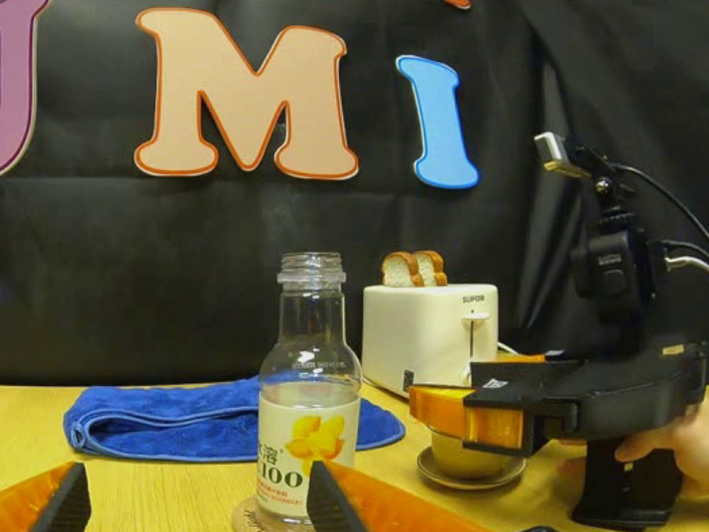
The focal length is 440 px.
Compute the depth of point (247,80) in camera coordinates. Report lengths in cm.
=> 58.1 centimetres.
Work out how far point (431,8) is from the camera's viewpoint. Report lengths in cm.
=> 83.5 centimetres.
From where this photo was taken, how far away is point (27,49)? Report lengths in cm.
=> 34.3 centimetres.
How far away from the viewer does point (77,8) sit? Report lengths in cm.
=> 45.1 centimetres.
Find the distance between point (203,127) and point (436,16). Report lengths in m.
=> 0.672 metres.
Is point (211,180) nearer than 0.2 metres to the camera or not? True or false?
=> False.
